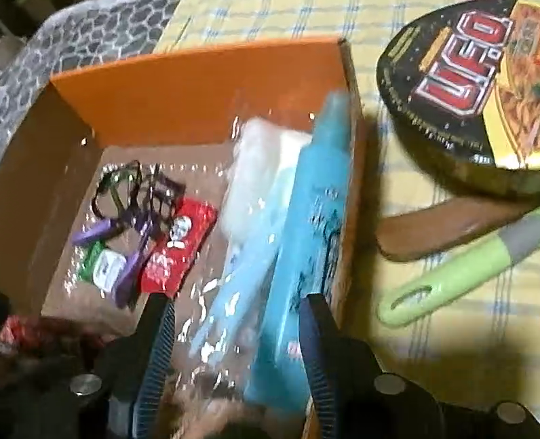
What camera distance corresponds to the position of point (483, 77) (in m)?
0.214

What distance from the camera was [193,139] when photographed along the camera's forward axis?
321 millimetres

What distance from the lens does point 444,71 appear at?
0.749 feet

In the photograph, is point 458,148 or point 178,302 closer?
point 458,148

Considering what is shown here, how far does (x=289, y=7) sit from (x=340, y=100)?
199mm

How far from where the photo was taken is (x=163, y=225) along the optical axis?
0.294 m

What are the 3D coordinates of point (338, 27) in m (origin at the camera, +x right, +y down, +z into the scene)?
(0.065, -0.171, 0.345)

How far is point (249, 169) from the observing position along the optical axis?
238 millimetres

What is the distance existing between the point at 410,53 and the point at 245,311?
18.8 cm

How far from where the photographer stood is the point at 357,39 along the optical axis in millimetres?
330

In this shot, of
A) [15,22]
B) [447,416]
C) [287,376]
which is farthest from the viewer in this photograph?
[15,22]

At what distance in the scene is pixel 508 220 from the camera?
22.2 centimetres

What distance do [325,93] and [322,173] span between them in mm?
62

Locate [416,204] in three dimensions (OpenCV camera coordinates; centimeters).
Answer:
(9.3, -0.9, 25.5)

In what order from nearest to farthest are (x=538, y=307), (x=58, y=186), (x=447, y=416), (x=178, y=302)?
1. (x=447, y=416)
2. (x=538, y=307)
3. (x=178, y=302)
4. (x=58, y=186)

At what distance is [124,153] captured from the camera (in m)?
0.349

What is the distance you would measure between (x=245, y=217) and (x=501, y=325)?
0.529 feet

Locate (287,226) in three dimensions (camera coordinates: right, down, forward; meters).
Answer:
(0.009, 0.004, 0.212)

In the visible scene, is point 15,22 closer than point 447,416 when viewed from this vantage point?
No

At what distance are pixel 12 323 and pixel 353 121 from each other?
258mm

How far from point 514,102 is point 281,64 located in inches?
5.38

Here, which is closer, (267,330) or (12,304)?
(267,330)

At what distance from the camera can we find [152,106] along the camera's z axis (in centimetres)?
29.6
